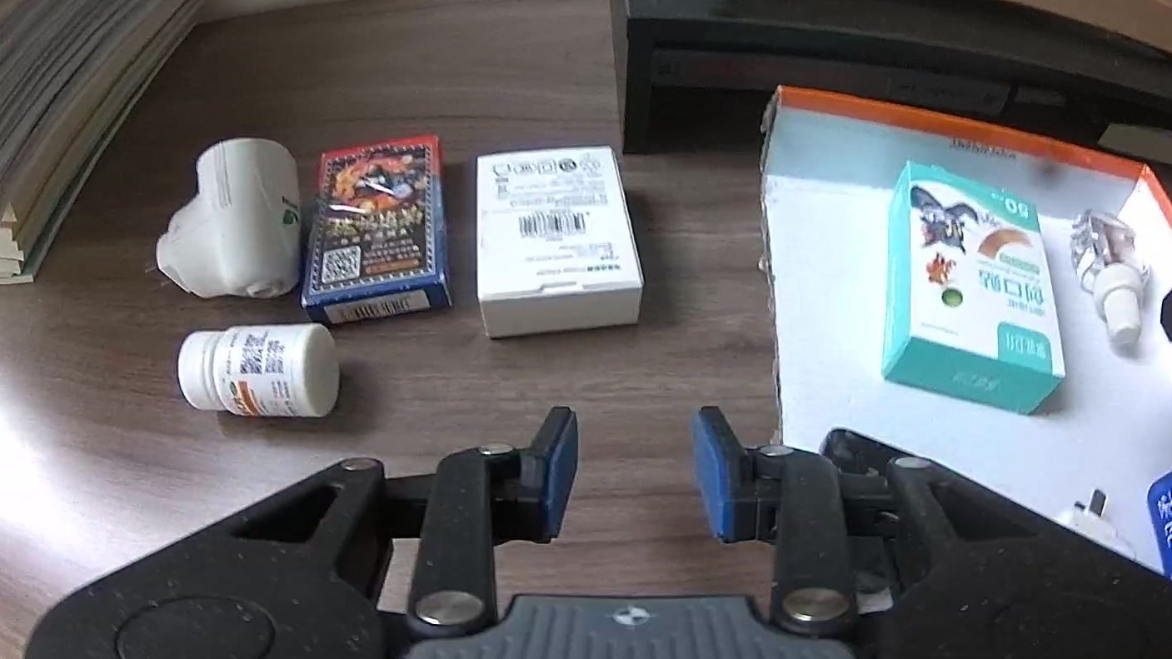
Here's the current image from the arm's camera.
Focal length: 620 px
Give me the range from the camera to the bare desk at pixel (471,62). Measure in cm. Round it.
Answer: It's roughly 35 centimetres from the lens.
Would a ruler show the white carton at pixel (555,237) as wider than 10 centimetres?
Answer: no
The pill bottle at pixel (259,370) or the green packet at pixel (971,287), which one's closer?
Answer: The nearer one is the pill bottle.
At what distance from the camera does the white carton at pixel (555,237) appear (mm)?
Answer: Roughly 228 millimetres from the viewpoint.
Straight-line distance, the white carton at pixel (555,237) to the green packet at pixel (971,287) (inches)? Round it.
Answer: I'd say 6 inches.
